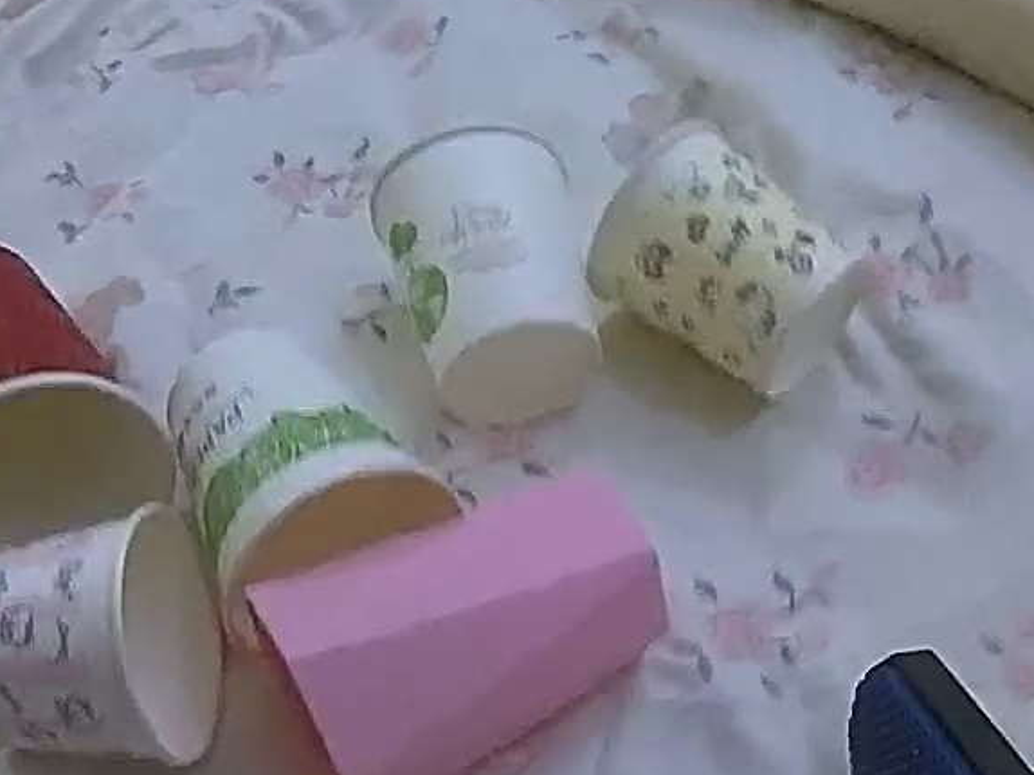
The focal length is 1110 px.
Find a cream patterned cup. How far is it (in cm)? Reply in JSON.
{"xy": [716, 262], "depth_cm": 32.4}
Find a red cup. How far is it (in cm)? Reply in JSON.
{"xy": [4, 388], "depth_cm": 29.2}
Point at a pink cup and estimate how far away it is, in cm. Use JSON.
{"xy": [463, 640], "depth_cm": 25.3}
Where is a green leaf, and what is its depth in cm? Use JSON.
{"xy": [429, 300], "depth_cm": 34.4}
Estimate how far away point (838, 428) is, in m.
0.332
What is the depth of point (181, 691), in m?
0.282
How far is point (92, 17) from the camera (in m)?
0.571
